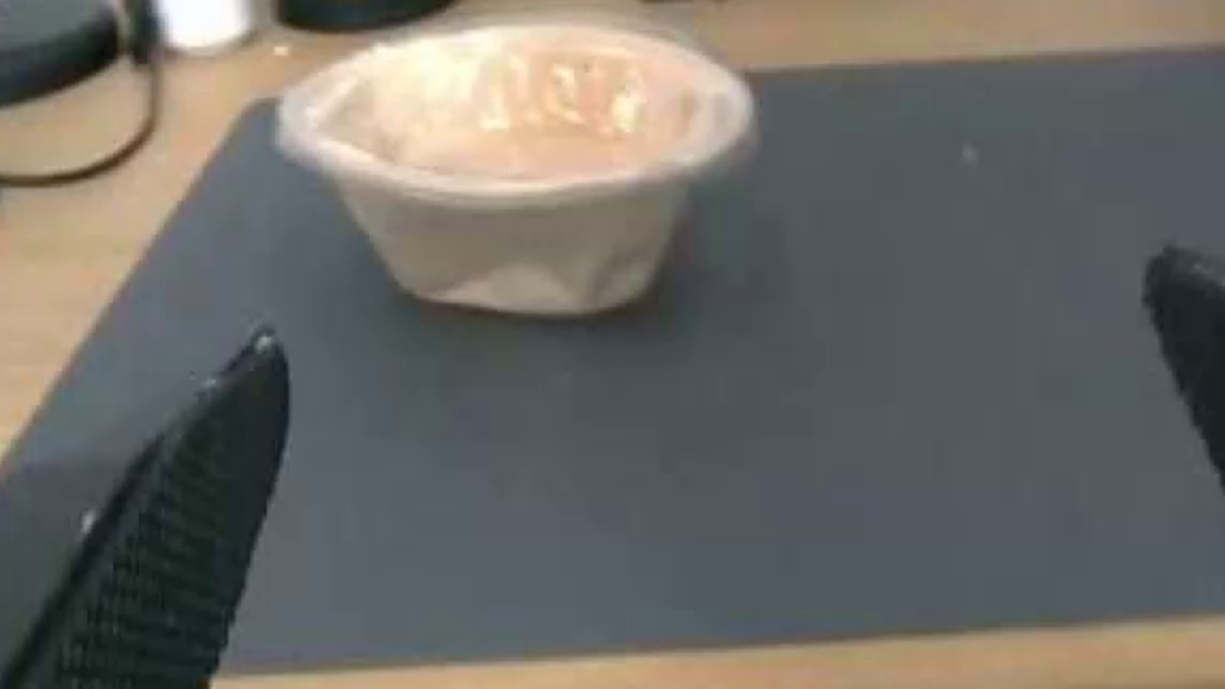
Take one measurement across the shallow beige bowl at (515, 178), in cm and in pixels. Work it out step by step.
Physical span ≈ 13.1 cm
Opposite edges: (515, 20), (515, 312)
Span in the image = 312 − 20 = 292 px
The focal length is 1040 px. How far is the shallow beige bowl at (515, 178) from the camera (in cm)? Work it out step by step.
Depth = focal length × physical span ÷ span in the image = 1040 × 13.1 ÷ 292 = 46.7 cm
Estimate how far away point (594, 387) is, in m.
0.396
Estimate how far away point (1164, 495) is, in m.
0.341
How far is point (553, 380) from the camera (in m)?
0.399
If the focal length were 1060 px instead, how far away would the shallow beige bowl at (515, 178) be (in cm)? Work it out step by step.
Depth = focal length × physical span ÷ span in the image = 1060 × 13.1 ÷ 292 = 47.6 cm
